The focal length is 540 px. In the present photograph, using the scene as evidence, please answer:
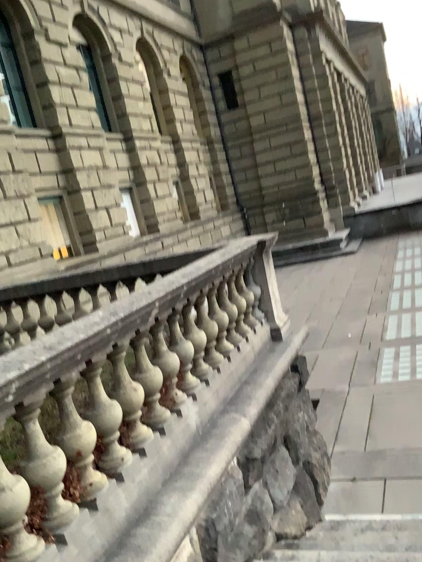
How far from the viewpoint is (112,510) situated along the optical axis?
273 centimetres

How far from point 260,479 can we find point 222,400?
0.64 m

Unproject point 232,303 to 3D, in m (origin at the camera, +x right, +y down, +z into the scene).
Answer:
(0.19, 0.20, 4.87)

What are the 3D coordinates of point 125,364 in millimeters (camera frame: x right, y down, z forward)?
(-502, 491, 3181)

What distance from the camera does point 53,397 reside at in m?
2.59

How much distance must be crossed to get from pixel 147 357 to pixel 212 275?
1.12m

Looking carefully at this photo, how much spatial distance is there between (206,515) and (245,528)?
54 centimetres

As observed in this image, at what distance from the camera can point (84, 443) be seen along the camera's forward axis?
275 centimetres

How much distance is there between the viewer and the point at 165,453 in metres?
3.29

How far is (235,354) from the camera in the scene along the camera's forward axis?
4714 millimetres

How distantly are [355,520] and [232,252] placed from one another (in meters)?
2.56

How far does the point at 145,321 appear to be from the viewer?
340 cm

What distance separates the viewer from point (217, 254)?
4.60 meters

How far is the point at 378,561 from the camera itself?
3.45 metres

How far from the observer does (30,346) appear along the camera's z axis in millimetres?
2417

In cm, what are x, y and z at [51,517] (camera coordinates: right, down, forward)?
(-72, 107, 245)
